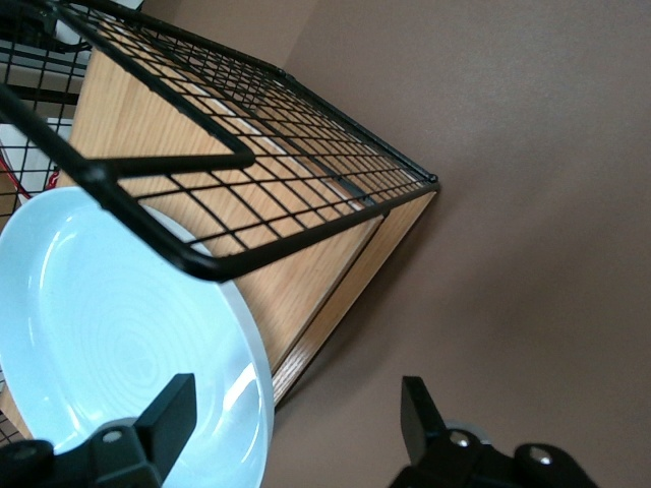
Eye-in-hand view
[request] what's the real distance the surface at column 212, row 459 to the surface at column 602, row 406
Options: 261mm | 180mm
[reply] 261mm
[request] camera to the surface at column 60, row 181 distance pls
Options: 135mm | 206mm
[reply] 206mm
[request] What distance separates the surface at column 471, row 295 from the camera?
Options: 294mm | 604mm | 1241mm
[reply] 294mm
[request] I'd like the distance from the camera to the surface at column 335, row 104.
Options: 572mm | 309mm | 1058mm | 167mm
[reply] 309mm
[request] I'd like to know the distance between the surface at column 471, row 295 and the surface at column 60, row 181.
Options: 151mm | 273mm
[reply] 273mm
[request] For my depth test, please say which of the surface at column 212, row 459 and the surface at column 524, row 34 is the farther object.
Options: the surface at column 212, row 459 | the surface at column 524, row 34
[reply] the surface at column 524, row 34
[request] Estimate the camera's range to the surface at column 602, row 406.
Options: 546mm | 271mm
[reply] 271mm
